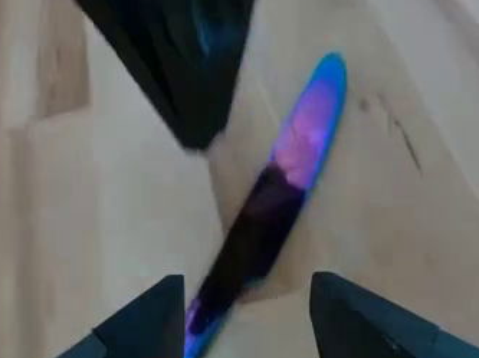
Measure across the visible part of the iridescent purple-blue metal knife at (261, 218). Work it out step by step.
Real size: about 2.0 cm
Opposite edges: (241, 208), (288, 233)
Apparent size = sqrt((288 - 241)^2 + (233 - 208)^2) = 53 px
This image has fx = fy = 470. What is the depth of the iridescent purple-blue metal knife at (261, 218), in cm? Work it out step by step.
Depth = focal length * real size / apparent size = 470 * 2.0 / 53 = 17.7 cm
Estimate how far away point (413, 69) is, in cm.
19.0
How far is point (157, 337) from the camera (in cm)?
7.2
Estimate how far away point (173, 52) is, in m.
0.122
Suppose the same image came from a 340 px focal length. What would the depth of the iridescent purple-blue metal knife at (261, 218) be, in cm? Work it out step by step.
Depth = focal length * real size / apparent size = 340 * 2.0 / 53 = 12.8 cm
